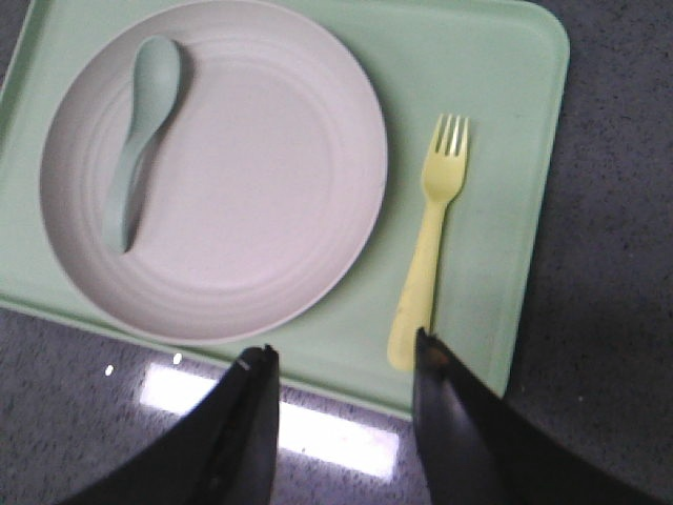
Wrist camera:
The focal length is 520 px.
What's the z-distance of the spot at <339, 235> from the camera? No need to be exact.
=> I'd estimate 32 cm.
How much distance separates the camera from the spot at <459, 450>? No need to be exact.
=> Estimated at 8 cm.
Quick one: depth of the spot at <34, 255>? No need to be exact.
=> Looks like 36 cm.
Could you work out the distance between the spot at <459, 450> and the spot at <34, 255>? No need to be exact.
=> The distance is about 36 cm.
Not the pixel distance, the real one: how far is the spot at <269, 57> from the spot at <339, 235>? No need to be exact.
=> Roughly 13 cm in a straight line.
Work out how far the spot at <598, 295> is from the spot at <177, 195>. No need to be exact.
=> It comes to 27 cm.
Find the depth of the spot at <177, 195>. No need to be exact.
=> Roughly 35 cm.
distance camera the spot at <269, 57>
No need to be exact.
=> Depth: 36 cm.
